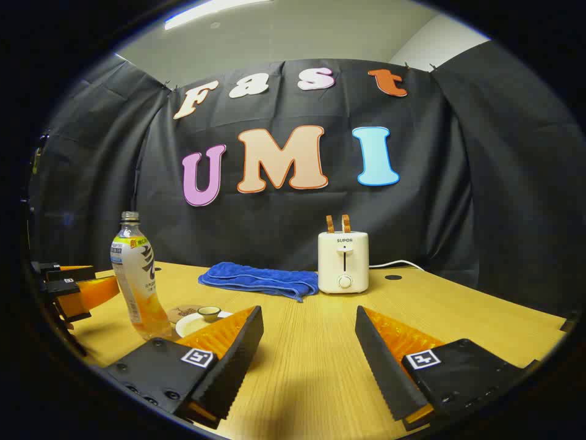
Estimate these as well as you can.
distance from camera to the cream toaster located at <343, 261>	42.4 cm
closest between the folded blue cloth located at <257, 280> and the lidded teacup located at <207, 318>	the lidded teacup
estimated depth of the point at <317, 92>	86.9 cm
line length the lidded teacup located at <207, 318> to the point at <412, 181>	76.3 cm
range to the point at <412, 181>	62.7 cm
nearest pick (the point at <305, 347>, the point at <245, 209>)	the point at <305, 347>
